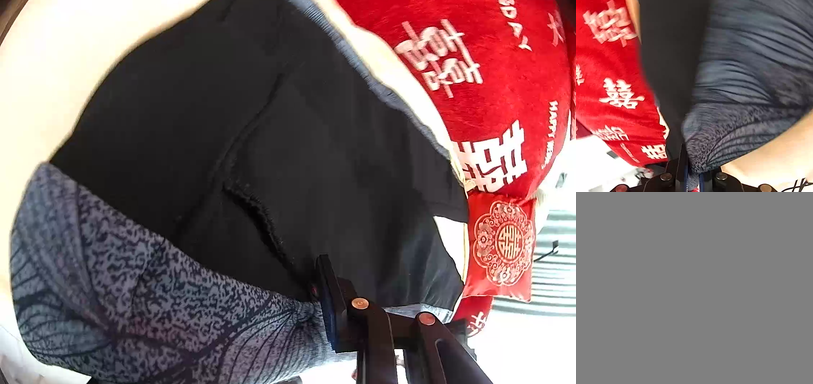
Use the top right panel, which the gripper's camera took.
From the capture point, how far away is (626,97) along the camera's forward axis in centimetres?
59.7

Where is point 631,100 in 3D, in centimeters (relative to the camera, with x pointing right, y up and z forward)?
(-28.7, -1.8, 62.1)

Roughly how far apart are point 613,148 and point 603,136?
0.955 feet

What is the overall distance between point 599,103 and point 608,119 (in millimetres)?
132

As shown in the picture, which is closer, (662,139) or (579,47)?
(579,47)

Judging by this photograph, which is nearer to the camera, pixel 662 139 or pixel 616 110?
pixel 616 110

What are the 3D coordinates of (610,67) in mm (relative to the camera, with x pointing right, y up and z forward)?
(-315, 114, 474)

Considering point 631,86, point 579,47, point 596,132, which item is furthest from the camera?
point 596,132

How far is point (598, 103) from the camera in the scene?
0.598m

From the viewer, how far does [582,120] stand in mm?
659

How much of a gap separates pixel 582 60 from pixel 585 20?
190 millimetres

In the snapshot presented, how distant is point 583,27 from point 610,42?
0.118 metres

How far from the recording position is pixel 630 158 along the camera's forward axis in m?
1.255

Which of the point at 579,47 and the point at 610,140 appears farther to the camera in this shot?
the point at 610,140

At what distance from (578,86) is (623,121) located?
12.47 inches

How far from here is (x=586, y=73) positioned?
0.477 meters

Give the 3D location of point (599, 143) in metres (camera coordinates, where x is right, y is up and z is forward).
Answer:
(-1.022, -0.482, 1.249)

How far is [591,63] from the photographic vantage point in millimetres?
448

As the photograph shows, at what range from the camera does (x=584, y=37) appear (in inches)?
14.03

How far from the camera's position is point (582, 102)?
56.5cm

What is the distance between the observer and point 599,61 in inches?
17.60

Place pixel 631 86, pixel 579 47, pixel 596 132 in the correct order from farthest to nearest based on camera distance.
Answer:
pixel 596 132 → pixel 631 86 → pixel 579 47

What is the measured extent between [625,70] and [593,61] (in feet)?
0.461
